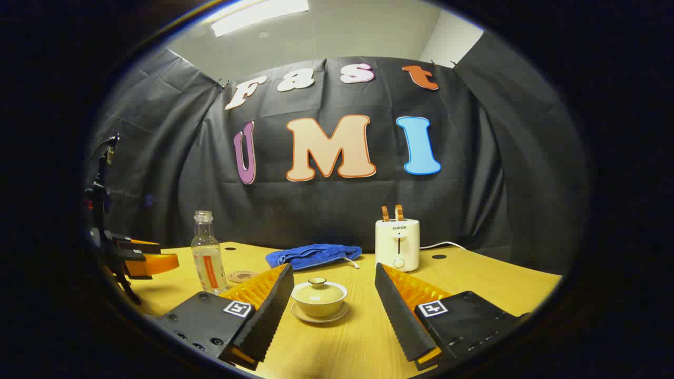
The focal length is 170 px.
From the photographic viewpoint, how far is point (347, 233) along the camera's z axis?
2.409 ft

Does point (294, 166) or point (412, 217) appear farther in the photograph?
point (294, 166)

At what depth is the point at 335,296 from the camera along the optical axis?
8.33 inches

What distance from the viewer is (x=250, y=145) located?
71.5 centimetres

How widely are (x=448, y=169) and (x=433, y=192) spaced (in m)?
0.143

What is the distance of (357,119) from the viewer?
0.752m

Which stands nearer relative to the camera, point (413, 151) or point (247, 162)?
point (413, 151)

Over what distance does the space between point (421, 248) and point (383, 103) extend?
83.6 centimetres

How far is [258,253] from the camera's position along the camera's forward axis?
2.110 feet

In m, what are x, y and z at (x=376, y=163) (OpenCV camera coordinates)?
(0.171, -0.152, 0.720)

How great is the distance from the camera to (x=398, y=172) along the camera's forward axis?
2.295ft

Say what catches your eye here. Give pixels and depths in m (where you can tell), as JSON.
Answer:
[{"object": "crumpled blue cloth", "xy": [313, 255]}, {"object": "white toaster", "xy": [397, 244], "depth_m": 0.435}]

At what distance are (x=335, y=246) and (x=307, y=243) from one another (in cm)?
17.0

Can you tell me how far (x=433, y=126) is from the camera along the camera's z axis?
68.8 cm

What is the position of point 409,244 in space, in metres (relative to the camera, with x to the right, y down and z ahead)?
(0.202, 0.162, 0.426)

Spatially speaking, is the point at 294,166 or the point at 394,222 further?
the point at 294,166

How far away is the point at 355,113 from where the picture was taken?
77.0cm

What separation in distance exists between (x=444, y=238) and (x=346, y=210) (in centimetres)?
47.7
